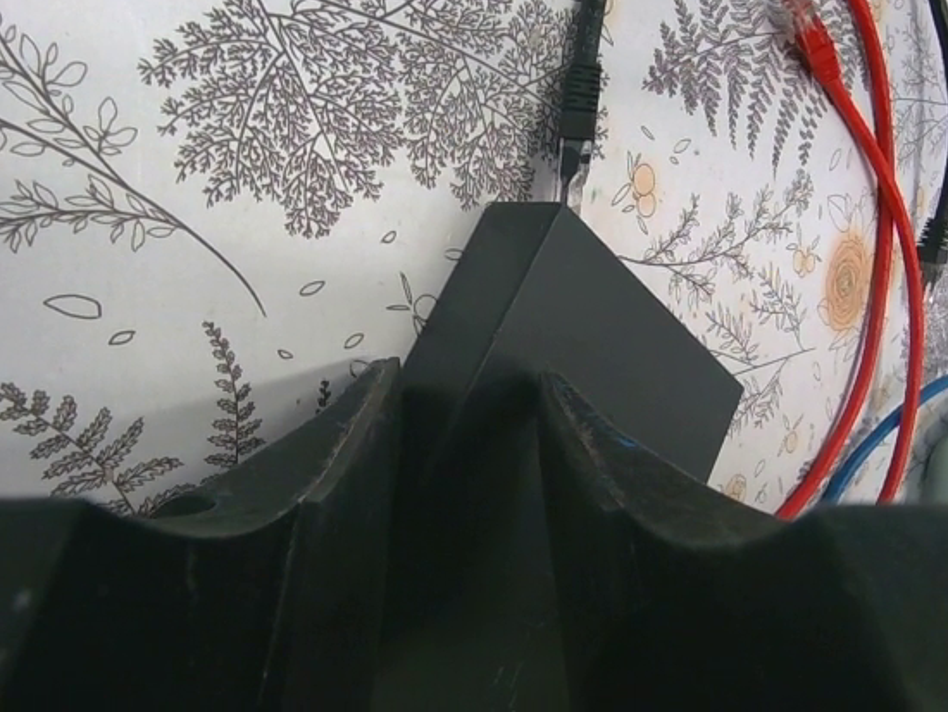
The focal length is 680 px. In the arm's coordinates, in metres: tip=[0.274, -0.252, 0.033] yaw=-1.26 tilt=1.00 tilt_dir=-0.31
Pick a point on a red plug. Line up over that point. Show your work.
Red plug: pixel (812, 40)
Where the gripper would land: (469, 386)
Offset right in the picture ≈ 0.164 m
Offset up in the picture ≈ 0.103 m
Picture right, in the arm's axes = (cos(yaw), sin(yaw)) = (cos(-1.26), sin(-1.26)) = (0.306, -0.952)
Picture up, in the arm's axes = (-sin(yaw), cos(yaw)) = (0.952, 0.306)
Move = offset right × picture right + offset up × picture up = 0.164 × (0.306, -0.952) + 0.103 × (0.952, 0.306) = (0.148, -0.125) m
Goal = tip + move = (0.274, -0.252) + (0.148, -0.125) = (0.422, -0.377) m
Length of the move = √(0.148² + (-0.125)²) = 0.194 m
Lined up to begin with (within 0.02 m)? 0.194 ≥ 0.02, so no
